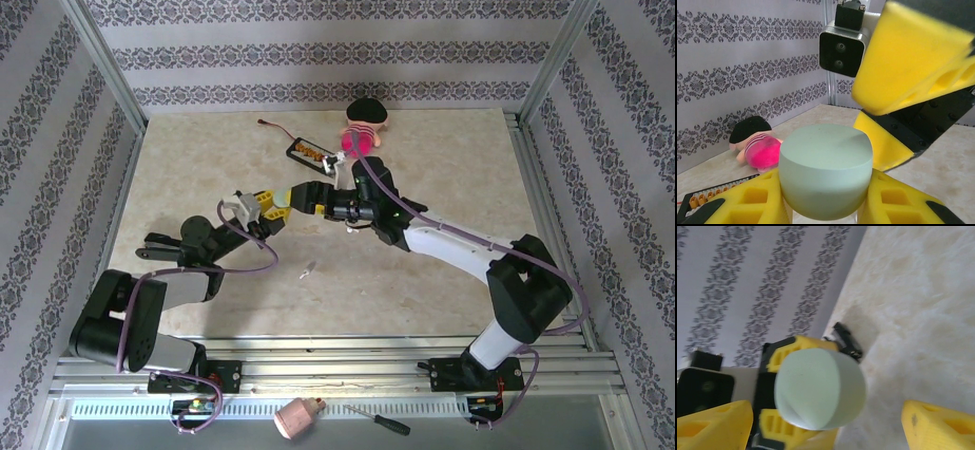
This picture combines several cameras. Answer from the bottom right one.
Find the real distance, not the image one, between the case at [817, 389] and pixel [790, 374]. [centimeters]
approximately 2.3 cm
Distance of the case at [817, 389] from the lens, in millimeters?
approximately 87 mm
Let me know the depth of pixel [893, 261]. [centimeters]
approximately 42.7 cm
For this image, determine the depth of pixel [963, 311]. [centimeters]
approximately 26.1 cm
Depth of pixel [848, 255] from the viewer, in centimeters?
approximately 64.1 cm
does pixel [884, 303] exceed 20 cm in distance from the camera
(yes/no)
yes
